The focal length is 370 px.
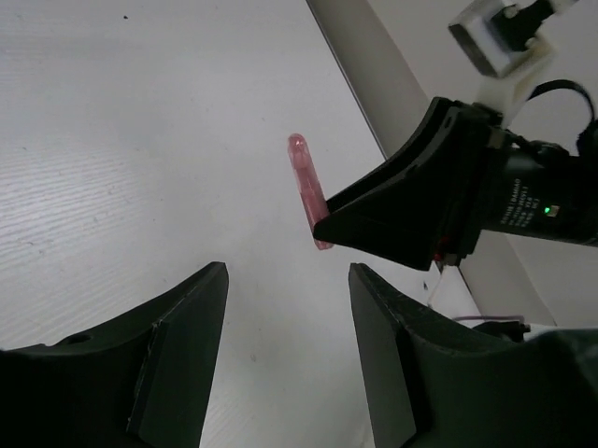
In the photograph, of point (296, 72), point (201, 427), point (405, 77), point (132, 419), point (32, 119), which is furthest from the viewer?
point (405, 77)

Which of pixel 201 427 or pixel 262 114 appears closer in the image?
pixel 201 427

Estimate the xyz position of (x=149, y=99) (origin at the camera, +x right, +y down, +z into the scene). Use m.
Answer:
(-0.139, -0.119, 0.334)

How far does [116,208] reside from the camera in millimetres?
278

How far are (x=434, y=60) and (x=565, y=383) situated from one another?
702 mm

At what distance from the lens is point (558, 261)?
2.114ft

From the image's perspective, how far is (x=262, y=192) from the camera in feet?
1.328

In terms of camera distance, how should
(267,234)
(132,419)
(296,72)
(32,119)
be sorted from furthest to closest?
(296,72)
(267,234)
(32,119)
(132,419)

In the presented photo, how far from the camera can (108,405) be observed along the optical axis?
0.060 metres

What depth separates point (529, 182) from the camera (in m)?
0.215

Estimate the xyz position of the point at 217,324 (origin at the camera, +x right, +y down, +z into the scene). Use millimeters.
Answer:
(-31, 35, 133)

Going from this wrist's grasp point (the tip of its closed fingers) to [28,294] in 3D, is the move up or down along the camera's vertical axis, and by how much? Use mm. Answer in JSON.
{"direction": "down", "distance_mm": 24}

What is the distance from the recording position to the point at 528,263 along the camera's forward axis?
2.226 ft

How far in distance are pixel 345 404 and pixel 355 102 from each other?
50.8cm

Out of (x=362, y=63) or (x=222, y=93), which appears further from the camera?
(x=362, y=63)

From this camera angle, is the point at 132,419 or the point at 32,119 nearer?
the point at 132,419

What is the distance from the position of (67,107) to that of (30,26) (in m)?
0.067

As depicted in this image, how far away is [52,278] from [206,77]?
264 millimetres

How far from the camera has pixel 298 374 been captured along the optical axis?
359 millimetres

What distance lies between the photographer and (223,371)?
0.301m

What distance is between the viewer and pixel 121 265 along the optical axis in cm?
26.7

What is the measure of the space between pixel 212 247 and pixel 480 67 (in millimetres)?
248

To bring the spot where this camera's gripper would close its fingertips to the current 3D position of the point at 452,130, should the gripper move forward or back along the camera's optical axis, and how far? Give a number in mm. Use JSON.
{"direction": "forward", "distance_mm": 52}

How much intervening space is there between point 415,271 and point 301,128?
1.019ft

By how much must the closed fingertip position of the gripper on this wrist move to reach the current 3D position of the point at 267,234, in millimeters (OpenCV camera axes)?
(-30, -10, 241)

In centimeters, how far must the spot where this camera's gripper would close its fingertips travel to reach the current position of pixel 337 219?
10.5

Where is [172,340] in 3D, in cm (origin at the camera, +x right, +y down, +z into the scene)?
(-3.1, 2.7, 8.7)
